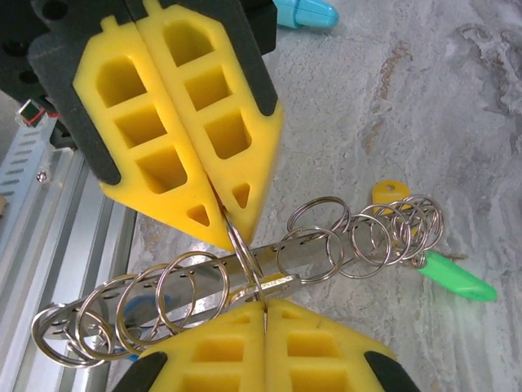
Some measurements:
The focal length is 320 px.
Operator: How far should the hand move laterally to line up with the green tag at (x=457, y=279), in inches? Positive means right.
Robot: 3.6
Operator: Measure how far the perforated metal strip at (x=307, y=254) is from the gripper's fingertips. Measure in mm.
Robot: 40
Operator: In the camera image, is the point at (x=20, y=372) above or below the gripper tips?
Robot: below
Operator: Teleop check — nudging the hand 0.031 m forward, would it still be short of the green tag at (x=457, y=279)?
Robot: yes
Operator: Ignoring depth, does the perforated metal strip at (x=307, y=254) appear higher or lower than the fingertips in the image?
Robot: higher
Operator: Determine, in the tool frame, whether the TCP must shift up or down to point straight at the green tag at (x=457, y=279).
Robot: down
